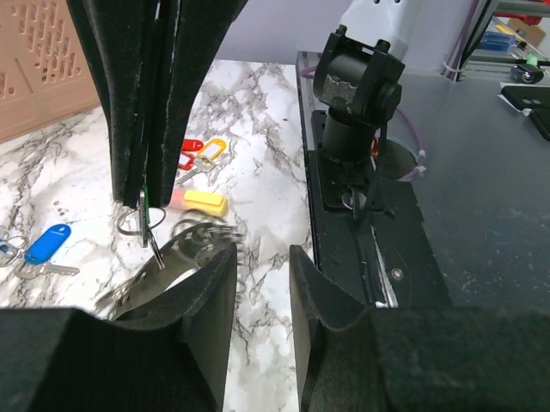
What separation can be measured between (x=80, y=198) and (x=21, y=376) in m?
0.39

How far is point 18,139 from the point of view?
0.42m

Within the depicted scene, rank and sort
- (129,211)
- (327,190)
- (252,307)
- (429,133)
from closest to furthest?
(252,307), (129,211), (327,190), (429,133)

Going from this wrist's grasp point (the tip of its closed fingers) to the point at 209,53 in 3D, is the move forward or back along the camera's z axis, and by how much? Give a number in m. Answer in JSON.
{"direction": "back", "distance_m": 0.059}

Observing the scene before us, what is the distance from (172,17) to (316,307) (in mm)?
79

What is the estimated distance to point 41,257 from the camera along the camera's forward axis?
0.31 m

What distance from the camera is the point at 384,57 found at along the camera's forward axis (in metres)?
0.31

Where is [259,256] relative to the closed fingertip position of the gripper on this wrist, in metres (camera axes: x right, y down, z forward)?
(-0.012, 0.027, 0.184)

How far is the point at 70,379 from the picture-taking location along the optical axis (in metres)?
0.04

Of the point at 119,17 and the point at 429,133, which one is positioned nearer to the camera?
the point at 119,17

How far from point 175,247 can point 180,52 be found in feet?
0.89

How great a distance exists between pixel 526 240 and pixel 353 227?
7.77 inches

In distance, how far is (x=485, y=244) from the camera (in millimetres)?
365

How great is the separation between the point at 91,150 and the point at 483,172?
51.1 centimetres

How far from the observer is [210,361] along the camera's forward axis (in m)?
0.09

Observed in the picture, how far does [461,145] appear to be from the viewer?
0.49 meters

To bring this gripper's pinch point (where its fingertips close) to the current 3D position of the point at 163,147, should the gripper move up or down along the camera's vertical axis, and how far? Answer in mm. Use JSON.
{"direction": "up", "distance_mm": 38}

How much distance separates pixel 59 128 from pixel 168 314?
18.49 inches

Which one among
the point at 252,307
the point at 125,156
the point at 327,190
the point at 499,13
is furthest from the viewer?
the point at 499,13

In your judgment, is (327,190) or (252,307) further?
(327,190)

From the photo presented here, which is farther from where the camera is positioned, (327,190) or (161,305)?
(327,190)

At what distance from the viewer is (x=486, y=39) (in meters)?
0.74

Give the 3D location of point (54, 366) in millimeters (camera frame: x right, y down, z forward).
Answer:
(-22, 15, 33)

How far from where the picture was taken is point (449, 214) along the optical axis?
39.1cm

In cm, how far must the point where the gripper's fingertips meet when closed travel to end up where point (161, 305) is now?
7.1

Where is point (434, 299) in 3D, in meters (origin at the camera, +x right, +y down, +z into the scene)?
(0.147, 0.084, 0.314)

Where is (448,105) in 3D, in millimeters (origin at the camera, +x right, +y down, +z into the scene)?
(288, -178, 565)
